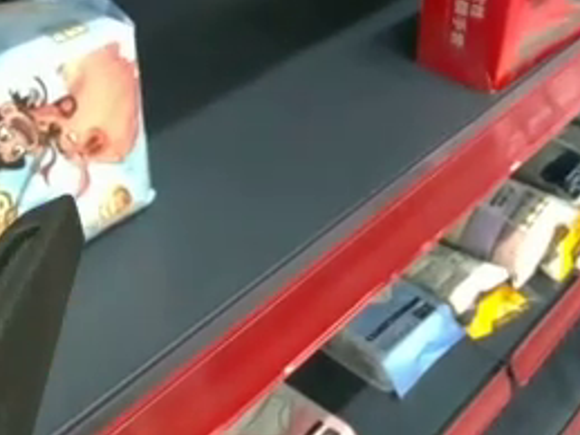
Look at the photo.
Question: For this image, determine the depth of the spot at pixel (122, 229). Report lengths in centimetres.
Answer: approx. 38.7 centimetres

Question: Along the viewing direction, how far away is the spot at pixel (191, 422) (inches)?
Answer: approx. 12.8 inches

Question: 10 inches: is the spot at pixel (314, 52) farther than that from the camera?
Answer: yes

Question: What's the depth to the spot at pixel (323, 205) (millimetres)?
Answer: approx. 393 millimetres

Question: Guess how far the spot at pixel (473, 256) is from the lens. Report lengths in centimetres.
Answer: approx. 92.2 centimetres

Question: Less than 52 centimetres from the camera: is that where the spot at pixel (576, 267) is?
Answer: no

